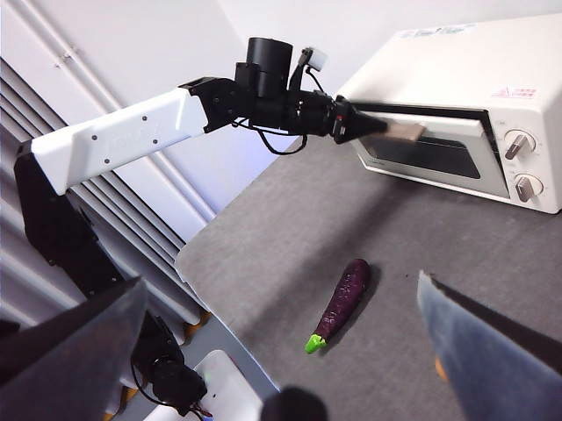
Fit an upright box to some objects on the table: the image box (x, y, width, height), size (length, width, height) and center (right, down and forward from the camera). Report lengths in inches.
1. purple eggplant: [305, 259, 66, 94]; [6.3, 1.3, 1.5]; [3.7, 6.0, 23.9] in

